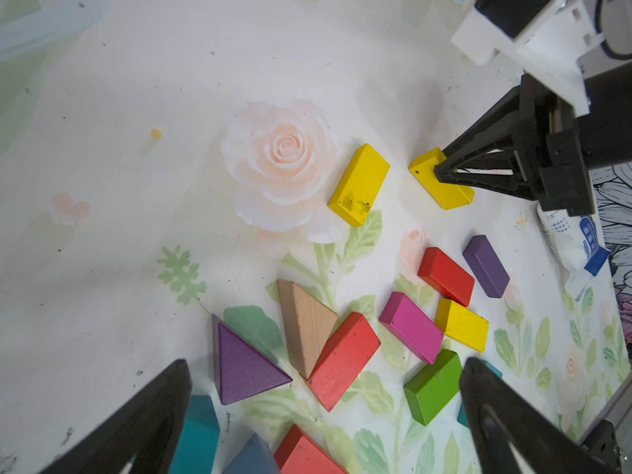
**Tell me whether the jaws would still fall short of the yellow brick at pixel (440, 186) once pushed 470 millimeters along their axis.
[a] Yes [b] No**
b

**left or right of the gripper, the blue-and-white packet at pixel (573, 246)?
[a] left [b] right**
b

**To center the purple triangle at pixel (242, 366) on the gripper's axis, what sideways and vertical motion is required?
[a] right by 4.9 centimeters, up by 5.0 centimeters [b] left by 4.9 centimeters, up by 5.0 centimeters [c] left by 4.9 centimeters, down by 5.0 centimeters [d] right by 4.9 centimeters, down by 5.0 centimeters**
c

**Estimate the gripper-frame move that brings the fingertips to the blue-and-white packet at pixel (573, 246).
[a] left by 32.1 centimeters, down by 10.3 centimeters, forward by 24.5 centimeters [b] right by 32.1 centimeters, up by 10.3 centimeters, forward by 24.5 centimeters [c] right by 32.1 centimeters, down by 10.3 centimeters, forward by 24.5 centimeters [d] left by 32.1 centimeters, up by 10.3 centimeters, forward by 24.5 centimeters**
c

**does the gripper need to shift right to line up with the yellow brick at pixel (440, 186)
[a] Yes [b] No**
a

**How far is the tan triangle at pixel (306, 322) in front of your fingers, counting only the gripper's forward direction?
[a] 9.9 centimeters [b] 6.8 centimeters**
b

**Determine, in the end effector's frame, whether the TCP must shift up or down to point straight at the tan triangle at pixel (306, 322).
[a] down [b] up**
a

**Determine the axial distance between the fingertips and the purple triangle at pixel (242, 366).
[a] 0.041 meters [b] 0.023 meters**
a

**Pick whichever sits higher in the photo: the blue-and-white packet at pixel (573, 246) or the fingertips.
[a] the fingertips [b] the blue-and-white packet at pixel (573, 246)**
b

